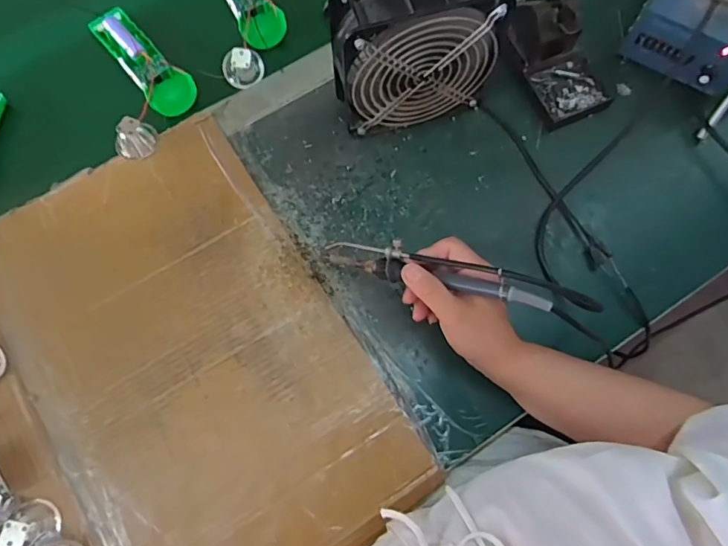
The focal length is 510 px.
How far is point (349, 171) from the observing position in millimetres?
518

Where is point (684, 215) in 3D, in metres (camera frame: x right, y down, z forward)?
(0.294, -0.053, 0.473)

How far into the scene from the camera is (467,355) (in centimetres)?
40.9

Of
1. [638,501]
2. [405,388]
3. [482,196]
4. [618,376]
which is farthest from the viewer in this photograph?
[482,196]

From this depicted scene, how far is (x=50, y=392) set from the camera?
1.438 ft

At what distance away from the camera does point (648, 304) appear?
44.6 cm

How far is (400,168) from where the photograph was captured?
0.519 meters

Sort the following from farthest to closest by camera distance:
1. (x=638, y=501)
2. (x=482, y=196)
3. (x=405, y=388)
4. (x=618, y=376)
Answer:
(x=482, y=196), (x=405, y=388), (x=618, y=376), (x=638, y=501)

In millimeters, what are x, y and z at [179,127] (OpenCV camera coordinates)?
(-190, -149, 521)

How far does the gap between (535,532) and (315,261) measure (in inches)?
11.46

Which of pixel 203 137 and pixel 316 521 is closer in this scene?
pixel 316 521

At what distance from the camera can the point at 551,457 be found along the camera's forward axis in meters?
0.322

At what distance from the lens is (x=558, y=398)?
0.391 m

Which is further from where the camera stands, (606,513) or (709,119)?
(709,119)

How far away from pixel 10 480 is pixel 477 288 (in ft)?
1.325

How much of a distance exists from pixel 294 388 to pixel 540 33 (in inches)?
15.93

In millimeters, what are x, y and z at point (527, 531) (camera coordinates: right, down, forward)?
(89, 141, 280)

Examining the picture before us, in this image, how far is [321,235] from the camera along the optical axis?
495 millimetres

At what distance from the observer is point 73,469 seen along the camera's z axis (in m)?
0.414

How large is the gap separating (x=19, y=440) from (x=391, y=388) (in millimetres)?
315

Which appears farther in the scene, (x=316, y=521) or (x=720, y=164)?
(x=720, y=164)

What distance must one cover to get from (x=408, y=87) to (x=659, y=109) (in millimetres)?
250

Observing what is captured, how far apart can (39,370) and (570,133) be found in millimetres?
545
